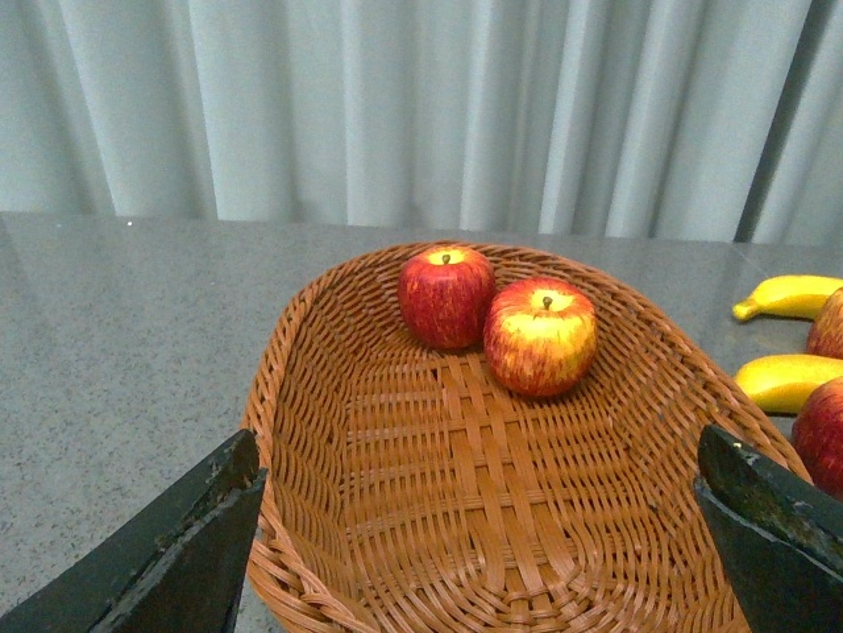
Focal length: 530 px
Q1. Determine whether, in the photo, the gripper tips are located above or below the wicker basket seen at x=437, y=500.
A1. above

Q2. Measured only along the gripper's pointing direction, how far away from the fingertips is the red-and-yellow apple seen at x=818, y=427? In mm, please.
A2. 132

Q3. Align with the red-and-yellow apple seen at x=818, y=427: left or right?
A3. right

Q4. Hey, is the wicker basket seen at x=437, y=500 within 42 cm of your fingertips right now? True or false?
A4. true

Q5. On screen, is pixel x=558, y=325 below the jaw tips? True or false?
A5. false

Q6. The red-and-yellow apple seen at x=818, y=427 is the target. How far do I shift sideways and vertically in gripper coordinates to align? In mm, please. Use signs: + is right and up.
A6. (200, -114)

